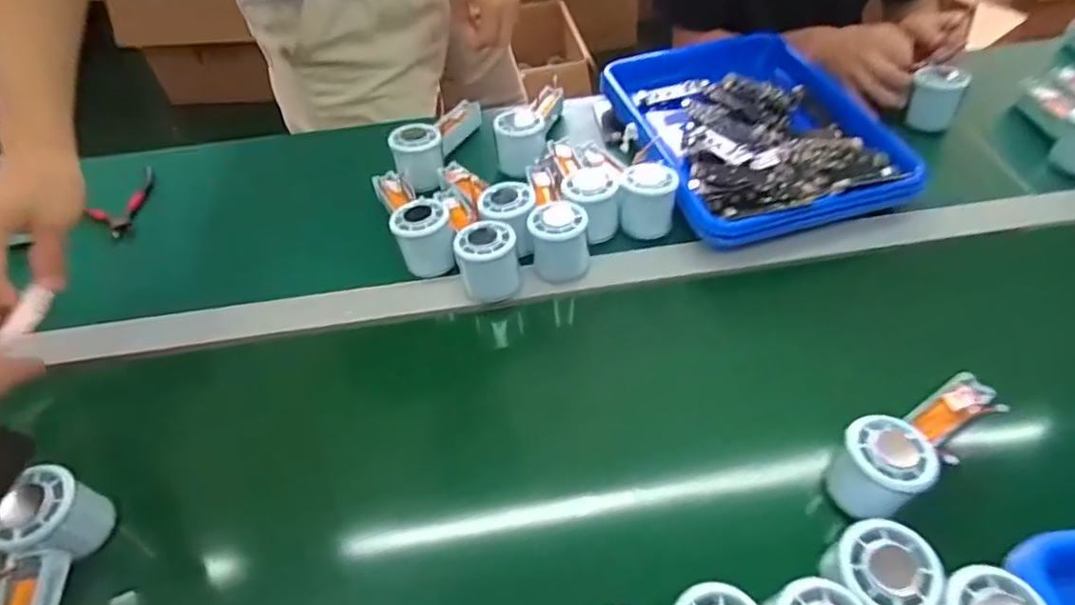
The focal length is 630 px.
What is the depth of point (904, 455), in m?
0.436
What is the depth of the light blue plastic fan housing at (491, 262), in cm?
59.8
